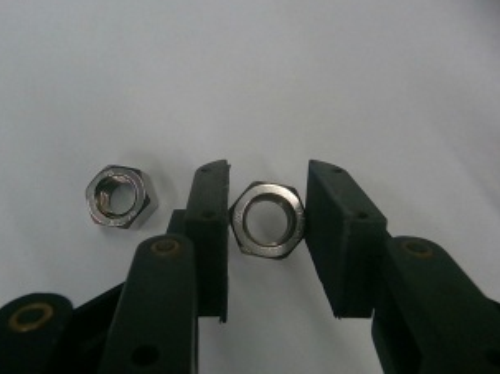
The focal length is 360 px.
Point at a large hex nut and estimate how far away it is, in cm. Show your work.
Location: (117, 175)
Edge pixels: (117, 225), (126, 168)
Span in the image = sqrt((126 - 117)^2 + (225 - 168)^2) = 58 px
True span: about 1.9 cm
Distance from the camera = focal length * true span / span in the image = 360 * 1.9 / 58 = 11.8 cm
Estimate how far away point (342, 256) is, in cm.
7.6
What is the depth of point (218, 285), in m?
0.077
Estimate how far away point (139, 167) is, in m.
0.134
